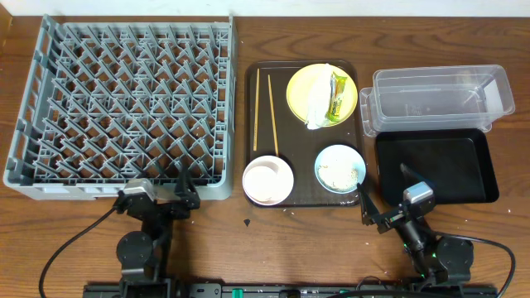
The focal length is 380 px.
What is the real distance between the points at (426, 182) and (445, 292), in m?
0.193
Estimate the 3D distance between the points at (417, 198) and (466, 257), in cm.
17.4
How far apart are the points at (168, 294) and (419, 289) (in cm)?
42.3
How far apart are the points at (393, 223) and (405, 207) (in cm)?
3.7
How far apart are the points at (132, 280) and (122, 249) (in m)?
0.056
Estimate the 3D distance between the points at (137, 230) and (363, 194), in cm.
40.7
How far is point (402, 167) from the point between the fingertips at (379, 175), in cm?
4.8
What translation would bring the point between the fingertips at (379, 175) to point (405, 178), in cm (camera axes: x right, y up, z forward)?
5.4, -0.6, 0.8
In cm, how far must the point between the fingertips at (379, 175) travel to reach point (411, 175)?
5.8
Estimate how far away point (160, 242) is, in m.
0.670
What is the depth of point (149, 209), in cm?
68.6
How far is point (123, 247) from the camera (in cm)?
58.9
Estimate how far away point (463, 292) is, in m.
0.636
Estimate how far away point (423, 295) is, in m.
0.631
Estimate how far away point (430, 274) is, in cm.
64.9
